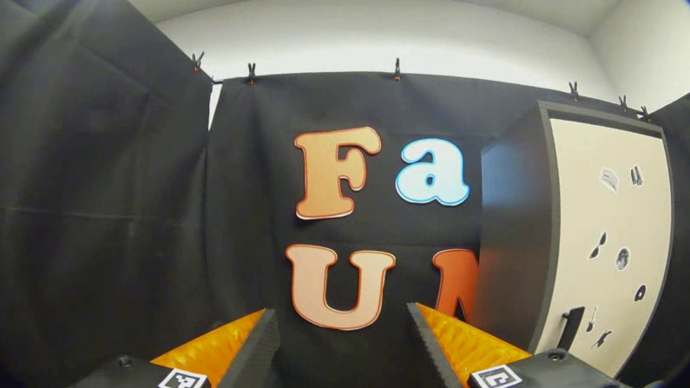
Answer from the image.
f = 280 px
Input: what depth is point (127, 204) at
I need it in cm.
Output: 55.1 centimeters.
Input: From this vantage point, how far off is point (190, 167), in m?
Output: 0.831 meters.
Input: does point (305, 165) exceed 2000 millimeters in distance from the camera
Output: No.
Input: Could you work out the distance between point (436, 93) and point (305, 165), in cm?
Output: 58.8 centimeters.
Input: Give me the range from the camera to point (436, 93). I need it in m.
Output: 0.965 meters.
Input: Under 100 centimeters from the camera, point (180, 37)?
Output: No.
